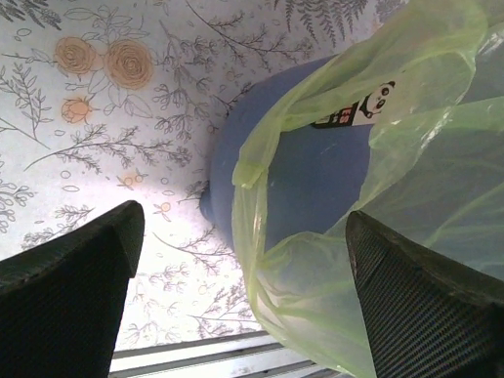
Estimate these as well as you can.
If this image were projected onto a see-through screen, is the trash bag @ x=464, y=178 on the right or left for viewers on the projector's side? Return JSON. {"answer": "right"}
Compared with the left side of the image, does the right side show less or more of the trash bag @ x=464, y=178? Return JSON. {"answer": "more"}
